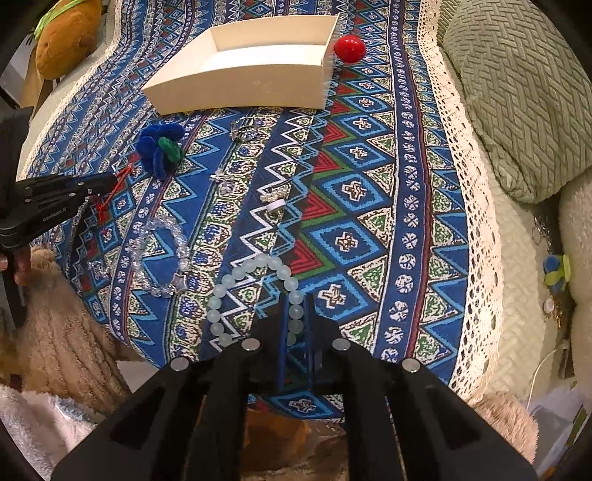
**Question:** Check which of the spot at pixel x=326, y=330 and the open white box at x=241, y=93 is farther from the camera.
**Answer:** The open white box at x=241, y=93

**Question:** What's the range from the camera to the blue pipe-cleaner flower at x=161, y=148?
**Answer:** Approx. 150 mm

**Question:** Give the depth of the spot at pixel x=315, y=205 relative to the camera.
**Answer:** Approx. 149 mm

